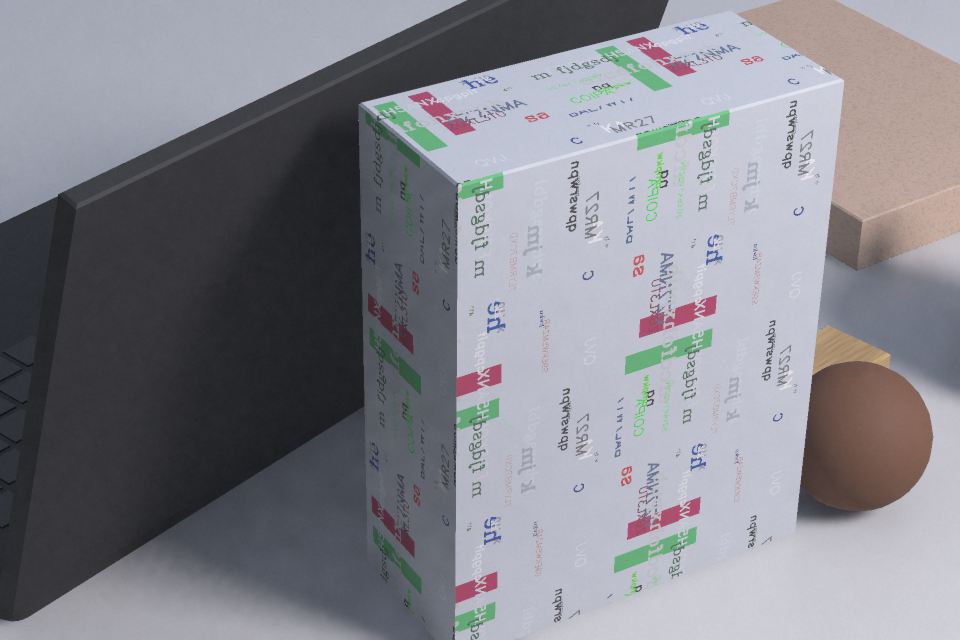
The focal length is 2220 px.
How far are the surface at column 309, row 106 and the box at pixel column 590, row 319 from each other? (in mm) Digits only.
115

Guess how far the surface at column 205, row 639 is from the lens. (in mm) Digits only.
780

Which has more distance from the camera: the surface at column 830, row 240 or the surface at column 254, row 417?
surface at column 830, row 240

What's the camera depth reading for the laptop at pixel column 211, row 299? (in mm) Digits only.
745

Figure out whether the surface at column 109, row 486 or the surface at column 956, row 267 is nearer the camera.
surface at column 109, row 486

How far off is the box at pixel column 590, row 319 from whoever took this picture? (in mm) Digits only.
725

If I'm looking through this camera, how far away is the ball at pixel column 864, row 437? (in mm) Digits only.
811

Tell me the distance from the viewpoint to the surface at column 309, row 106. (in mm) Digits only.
715

